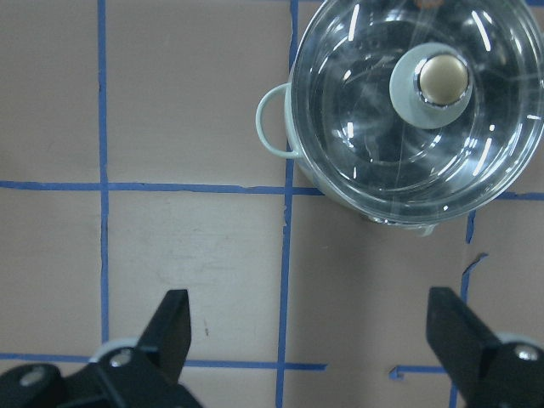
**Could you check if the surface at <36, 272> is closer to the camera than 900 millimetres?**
yes

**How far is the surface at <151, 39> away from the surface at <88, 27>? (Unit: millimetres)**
79 millimetres

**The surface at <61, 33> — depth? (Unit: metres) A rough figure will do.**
0.49 metres

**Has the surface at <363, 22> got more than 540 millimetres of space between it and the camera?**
no

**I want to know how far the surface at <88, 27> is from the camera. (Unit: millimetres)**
490 millimetres

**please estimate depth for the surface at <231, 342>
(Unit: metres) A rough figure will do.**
0.54 metres

